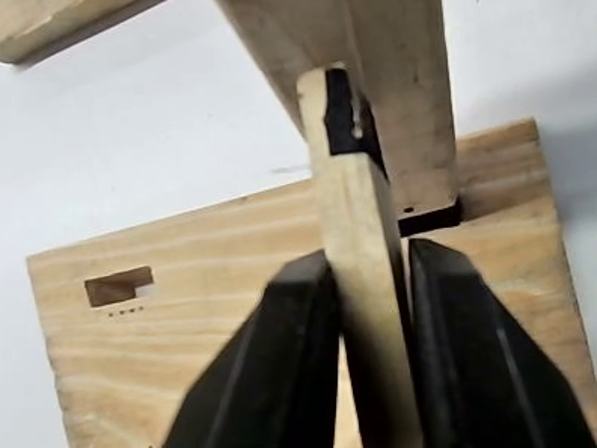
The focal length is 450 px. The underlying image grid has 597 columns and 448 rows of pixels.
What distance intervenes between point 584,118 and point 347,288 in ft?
0.477

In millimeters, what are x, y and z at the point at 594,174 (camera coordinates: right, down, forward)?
(114, -19, 168)

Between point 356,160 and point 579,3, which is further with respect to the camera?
point 579,3

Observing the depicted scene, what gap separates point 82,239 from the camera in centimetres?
26.4

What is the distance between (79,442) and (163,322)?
0.083 meters

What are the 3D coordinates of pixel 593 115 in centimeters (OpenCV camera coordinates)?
(11.3, -4.2, 16.8)

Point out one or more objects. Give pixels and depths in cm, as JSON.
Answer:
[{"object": "thin crossbar", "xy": [364, 193], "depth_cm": 8.1}]

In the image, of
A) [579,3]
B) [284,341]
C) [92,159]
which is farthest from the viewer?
[92,159]

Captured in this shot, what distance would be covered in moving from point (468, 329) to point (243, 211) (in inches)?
5.45

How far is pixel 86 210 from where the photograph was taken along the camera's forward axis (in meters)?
0.262

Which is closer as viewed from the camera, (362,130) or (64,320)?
(362,130)

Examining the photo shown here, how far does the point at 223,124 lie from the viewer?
233 mm

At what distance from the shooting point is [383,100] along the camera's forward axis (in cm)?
9.3

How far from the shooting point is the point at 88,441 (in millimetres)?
228

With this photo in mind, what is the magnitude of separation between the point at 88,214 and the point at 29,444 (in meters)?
0.142

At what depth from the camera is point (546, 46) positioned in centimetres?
17.5

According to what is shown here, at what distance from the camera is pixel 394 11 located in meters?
0.075

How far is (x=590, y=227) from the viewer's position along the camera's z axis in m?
0.168
